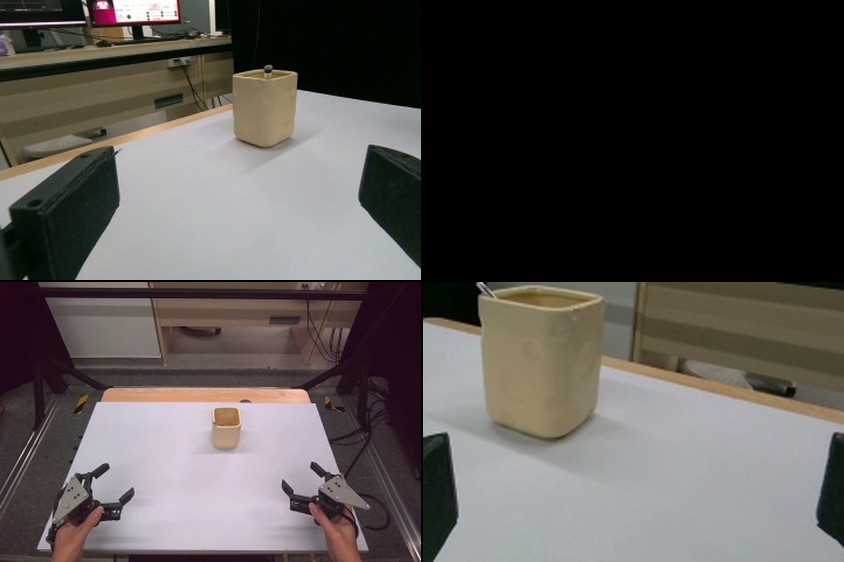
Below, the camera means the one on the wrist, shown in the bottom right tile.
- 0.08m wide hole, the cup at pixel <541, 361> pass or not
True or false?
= false
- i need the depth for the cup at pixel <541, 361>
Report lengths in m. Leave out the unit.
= 0.284
